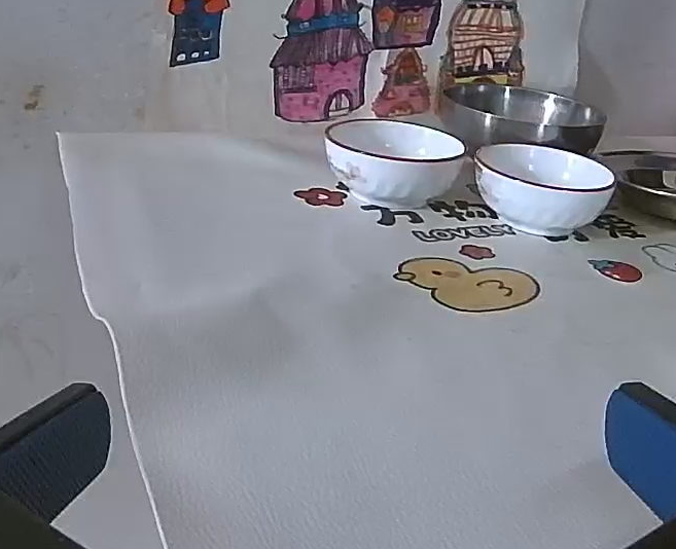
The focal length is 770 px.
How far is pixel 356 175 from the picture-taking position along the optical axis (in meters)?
0.452

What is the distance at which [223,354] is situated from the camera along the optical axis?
297 millimetres

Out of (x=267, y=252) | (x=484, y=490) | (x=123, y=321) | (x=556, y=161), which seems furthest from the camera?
(x=556, y=161)

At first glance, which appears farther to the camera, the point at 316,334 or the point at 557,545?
the point at 316,334

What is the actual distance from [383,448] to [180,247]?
17.7 centimetres

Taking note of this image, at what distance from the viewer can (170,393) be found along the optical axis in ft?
0.885

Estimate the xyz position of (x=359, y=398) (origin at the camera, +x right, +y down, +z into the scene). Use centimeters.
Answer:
(0.8, 4.6, 28.5)

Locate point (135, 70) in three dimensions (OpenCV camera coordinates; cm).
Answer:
(-14.8, -14.6, 53.0)

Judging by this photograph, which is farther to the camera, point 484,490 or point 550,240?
point 550,240

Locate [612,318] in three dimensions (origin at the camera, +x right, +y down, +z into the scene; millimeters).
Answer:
(135, 23, 362)

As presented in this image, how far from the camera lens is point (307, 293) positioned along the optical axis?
0.356 meters

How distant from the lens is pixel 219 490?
0.758 ft

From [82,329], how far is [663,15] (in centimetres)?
61.0

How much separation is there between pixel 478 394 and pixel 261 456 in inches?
3.69

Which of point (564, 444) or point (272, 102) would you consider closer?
point (564, 444)

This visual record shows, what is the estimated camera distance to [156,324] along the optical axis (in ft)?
1.014

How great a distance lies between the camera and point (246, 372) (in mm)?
288

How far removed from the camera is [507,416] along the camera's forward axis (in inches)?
11.13

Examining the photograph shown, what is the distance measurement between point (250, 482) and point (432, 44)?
0.459 metres

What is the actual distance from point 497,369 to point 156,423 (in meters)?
0.140

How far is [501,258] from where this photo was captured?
0.415 metres

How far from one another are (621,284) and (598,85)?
353 mm

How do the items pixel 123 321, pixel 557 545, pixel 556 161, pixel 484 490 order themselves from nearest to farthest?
pixel 557 545
pixel 484 490
pixel 123 321
pixel 556 161
